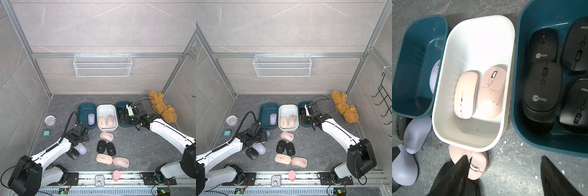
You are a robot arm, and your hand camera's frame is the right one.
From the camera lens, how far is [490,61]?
0.28m

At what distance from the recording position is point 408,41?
34.7cm

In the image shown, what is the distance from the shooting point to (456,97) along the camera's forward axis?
28.0 centimetres

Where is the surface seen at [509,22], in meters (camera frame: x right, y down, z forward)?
(0.036, -0.131, 0.201)

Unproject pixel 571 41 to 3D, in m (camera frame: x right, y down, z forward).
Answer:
(0.149, -0.096, 0.179)

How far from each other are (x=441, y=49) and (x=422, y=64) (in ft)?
0.25

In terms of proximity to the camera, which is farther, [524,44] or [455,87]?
[455,87]

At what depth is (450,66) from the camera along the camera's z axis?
27.4 centimetres

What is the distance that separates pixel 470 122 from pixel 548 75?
8.09 inches

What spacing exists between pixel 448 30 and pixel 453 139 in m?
0.23

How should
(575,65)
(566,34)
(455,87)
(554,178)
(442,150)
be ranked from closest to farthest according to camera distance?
1. (554,178)
2. (575,65)
3. (566,34)
4. (455,87)
5. (442,150)

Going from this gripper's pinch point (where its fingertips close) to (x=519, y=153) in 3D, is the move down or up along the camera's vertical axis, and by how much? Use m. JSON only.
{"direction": "down", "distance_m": 0.058}

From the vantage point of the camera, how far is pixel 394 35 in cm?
50.7

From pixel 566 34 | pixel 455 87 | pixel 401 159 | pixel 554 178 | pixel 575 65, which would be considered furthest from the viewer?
pixel 401 159

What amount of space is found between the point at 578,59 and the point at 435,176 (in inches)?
16.35

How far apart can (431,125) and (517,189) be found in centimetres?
26.8

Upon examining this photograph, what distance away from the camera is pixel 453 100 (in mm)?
290

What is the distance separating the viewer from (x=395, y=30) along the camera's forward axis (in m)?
0.51

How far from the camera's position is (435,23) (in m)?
0.32

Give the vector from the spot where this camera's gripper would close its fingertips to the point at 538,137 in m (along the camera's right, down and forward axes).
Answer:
(0.070, 0.013, 0.087)

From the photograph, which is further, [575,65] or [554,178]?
[575,65]

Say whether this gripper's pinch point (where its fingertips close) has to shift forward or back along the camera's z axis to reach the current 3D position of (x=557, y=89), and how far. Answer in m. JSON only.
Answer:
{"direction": "forward", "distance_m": 0.060}

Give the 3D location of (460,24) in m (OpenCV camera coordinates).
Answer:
(-0.061, -0.149, 0.251)

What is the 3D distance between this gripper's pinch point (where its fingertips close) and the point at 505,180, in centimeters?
17.6

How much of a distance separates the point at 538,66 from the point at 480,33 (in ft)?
0.50

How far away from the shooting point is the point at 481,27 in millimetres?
237

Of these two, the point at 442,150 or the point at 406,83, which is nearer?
the point at 442,150
